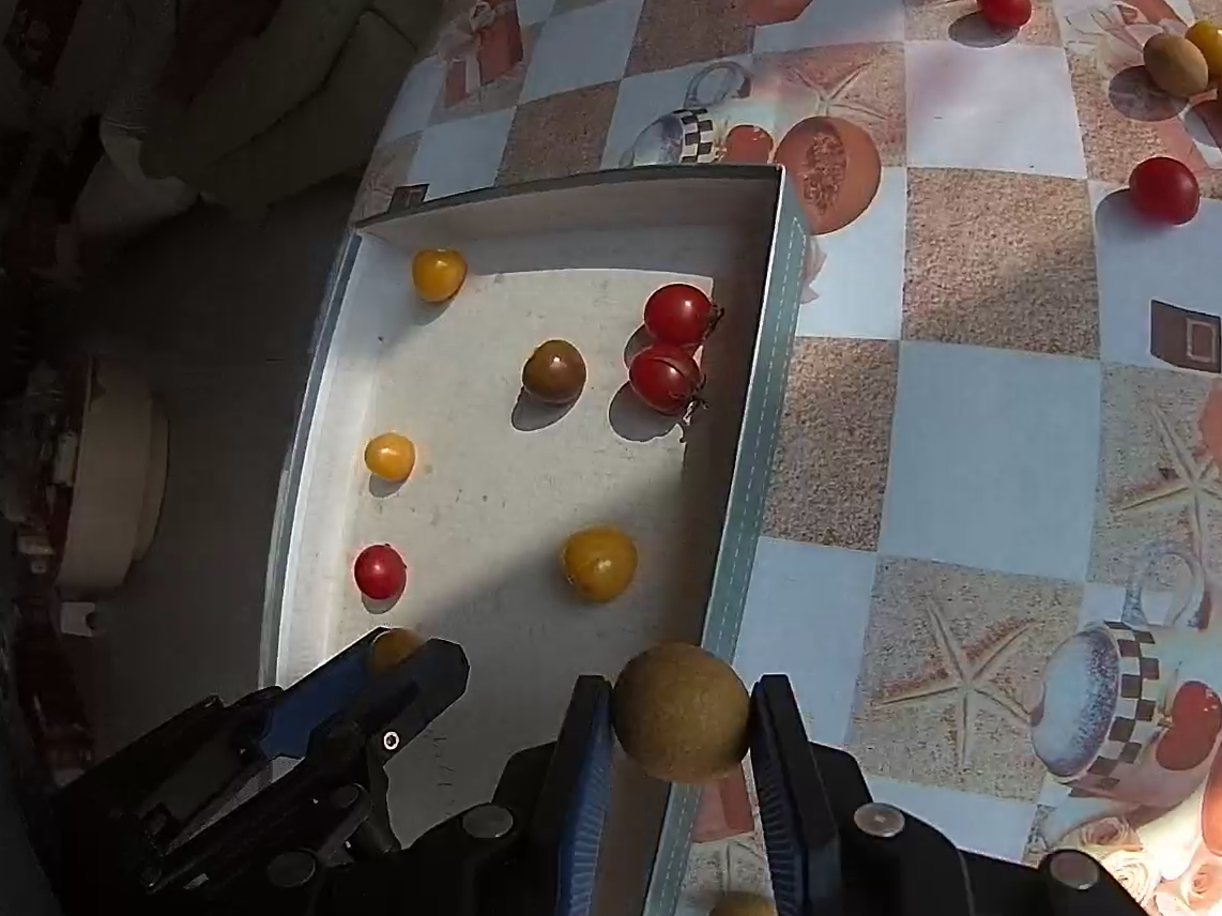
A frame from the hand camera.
(1) Pulled directly away from the camera, would the yellow tomato at (436, 272) lead the way ahead of the tan round fruit at (680, 706)?
(1) yes (2) no
Solution: 1
(2) With only leftward moves allowed in the camera's view, which of the red tomato at (1161, 184) or the yellow tomato at (436, 272) should be moved to close the gap between them?
(1) the red tomato (2) the yellow tomato
Solution: 1
(3) If the red tomato at (1161, 184) were mistakenly moved to exactly where the tan round fruit at (680, 706) is, would it shift to the left or right?
(1) left (2) right
Solution: 1
(4) When painting this scene from back to front, would the red tomato at (1161, 184) be painted before the yellow tomato at (436, 272)?
(1) yes (2) no
Solution: 2
(5) With the camera turned upside down around its lens axis, which side of the tan round fruit at (680, 706) would the yellow tomato at (436, 272) be on, right or left?
(1) left (2) right
Solution: 2
